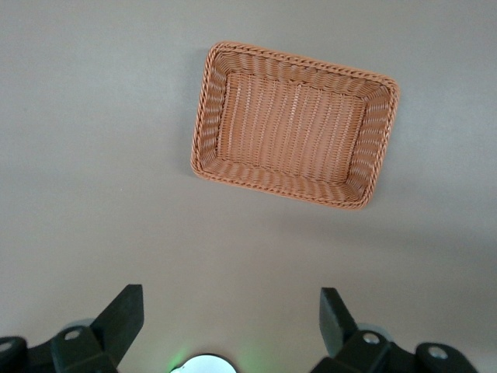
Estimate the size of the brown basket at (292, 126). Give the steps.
Actual size ~ 34.4 cm
Opposite edges: (198, 105), (386, 146)
Size in the image = sqrt((386 - 198)**2 + (146 - 105)**2) = 192 px
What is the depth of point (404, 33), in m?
0.557
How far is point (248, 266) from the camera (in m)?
0.667
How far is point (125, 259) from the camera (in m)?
0.673
